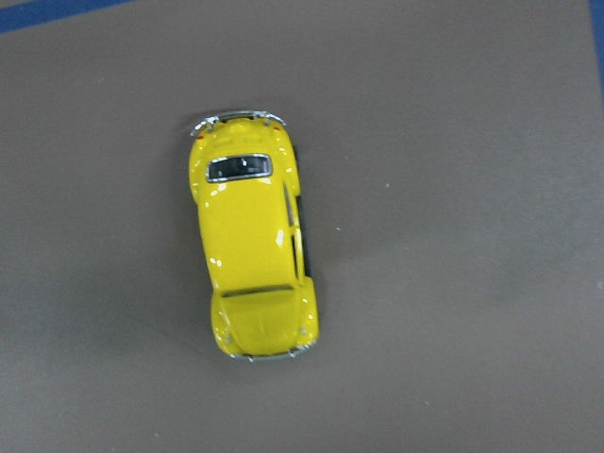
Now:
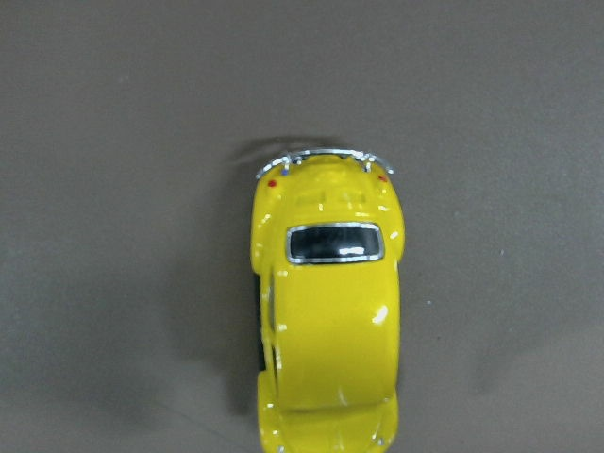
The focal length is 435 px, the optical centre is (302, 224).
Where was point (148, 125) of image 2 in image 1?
[119, 116]
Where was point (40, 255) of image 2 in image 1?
[52, 215]
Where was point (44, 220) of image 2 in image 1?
[54, 189]
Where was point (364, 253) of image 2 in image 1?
[257, 172]
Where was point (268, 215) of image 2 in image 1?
[199, 161]
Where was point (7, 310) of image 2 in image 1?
[30, 258]
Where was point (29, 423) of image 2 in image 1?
[48, 347]
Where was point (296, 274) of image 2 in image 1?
[212, 188]
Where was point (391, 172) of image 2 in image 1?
[286, 125]
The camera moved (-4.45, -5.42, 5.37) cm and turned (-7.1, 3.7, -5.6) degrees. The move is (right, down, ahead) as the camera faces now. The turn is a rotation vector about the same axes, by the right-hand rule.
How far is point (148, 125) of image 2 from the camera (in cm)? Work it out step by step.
Match in image 1: (119, 116)
Lens distortion: small
With the camera's turn undone = (119, 116) rotated by (7.1, -3.7, 5.6) degrees = (91, 32)
Parallax in y = 32 - 125 = -93 px
Pixels from centre = 32 - 224 = -192 px
Depth = (focal length * move down - pixels from centre * move ahead) / parallax = (435 * (-5.42) - (-192) * 5.37) / (-93) = (-2357.7 - (-1031.04)) / (-93) = -1326.66 / (-93) = 14.3 cm
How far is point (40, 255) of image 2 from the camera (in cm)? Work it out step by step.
Match in image 1: (52, 215)
Lens distortion: small
With the camera's turn undone = (52, 215) rotated by (7.1, -3.7, 5.6) degrees = (14, 132)
Parallax in y = 132 - 255 = -123 px
Pixels from centre = 132 - 224 = -92 px
Depth = (focal length * move down - pixels from centre * move ahead) / parallax = (435 * (-5.42) - (-92) * 5.37) / (-123) = (-2357.7 - (-494.04)) / (-123) = -1863.66 / (-123) = 15.2 cm
